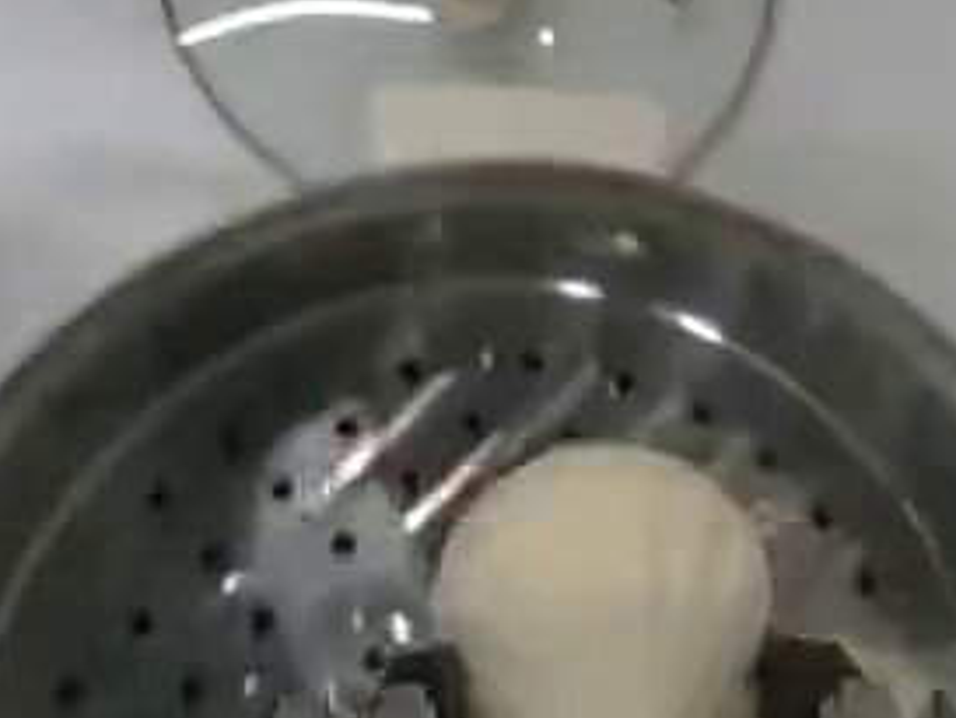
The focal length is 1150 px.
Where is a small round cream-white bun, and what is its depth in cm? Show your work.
Position in the image: (607, 600)
Edge pixels: (432, 609), (772, 609)
Span in the image = 772 − 432 = 340 px
Real span ≈ 6.1 cm
Distance = focal length × real span / span in the image = 1150 × 6.1 / 340 = 20.6 cm
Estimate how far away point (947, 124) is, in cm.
53.1
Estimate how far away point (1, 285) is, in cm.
47.5
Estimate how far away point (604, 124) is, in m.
0.30
